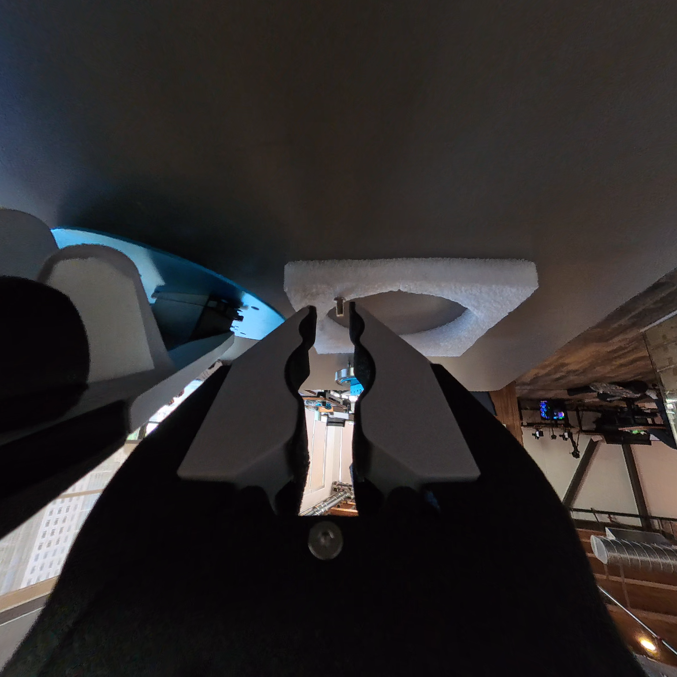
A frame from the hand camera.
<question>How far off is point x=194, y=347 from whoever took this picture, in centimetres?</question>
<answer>About 12.8 cm.</answer>
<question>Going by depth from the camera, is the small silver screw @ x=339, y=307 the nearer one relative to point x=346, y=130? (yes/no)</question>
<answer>No.</answer>
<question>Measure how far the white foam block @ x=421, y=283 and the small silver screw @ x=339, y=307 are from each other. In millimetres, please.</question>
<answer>About 42 mm.</answer>
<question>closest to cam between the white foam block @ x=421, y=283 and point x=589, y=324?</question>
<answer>The white foam block @ x=421, y=283.</answer>
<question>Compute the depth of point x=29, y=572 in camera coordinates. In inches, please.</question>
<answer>About 109.1 in.</answer>
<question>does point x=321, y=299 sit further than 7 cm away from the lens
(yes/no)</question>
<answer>Yes.</answer>
